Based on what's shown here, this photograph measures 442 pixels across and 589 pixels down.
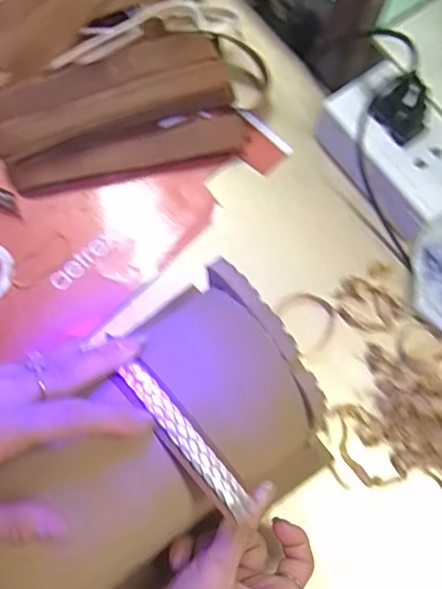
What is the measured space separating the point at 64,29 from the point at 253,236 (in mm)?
224

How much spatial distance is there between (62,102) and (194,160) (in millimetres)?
106

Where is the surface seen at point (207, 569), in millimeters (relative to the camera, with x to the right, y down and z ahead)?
(-7, 150, 275)

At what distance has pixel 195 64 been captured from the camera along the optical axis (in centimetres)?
44.3

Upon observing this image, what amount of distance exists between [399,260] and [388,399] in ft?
0.36

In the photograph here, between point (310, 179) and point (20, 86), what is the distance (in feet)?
0.76

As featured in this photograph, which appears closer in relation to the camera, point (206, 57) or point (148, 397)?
point (148, 397)

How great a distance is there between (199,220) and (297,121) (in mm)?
123

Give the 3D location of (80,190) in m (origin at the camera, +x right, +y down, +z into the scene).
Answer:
(-0.110, -0.078, 0.438)

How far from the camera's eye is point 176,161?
0.45 meters

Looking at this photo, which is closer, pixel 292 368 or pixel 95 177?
pixel 292 368

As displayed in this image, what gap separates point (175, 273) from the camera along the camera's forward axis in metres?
0.42

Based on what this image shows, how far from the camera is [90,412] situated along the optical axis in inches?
9.73

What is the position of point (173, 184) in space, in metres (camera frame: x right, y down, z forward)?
(-0.038, -0.084, 0.443)

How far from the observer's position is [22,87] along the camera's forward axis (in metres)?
0.43

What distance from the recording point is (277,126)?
46.7 centimetres

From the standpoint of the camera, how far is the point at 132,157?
0.44 m

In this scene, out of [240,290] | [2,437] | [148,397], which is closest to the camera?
[2,437]

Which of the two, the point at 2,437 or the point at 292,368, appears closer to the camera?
the point at 2,437

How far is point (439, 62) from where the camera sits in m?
0.46

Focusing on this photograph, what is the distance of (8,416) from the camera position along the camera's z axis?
238 mm

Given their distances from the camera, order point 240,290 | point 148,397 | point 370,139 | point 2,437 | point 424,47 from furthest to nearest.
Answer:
point 424,47 > point 370,139 > point 240,290 > point 148,397 > point 2,437

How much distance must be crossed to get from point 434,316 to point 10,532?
1.055 ft
